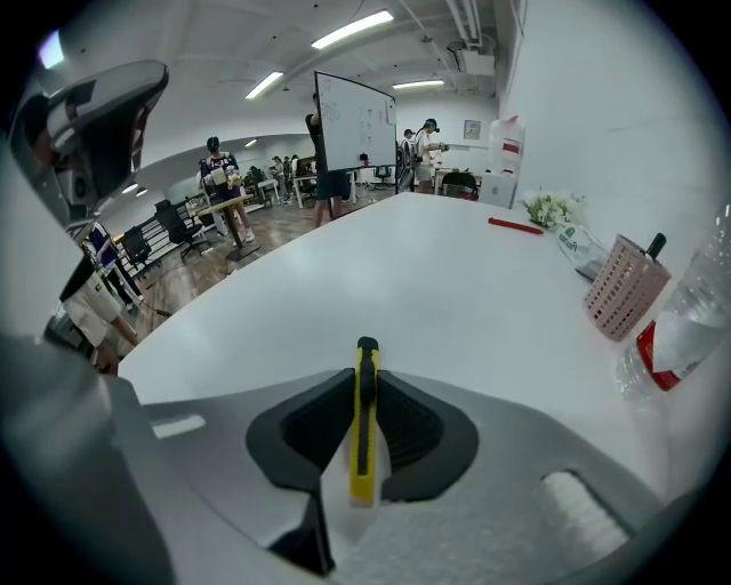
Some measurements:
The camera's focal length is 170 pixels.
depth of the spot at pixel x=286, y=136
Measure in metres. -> roughly 4.491 metres
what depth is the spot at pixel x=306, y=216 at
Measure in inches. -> roughly 125.2 inches
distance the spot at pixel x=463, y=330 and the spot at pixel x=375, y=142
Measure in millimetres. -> roughly 2120 millimetres
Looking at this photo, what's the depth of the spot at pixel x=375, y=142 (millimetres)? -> roughly 1526 millimetres
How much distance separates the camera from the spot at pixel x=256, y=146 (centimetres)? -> roughly 417.8 centimetres
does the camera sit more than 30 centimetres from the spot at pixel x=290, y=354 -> no
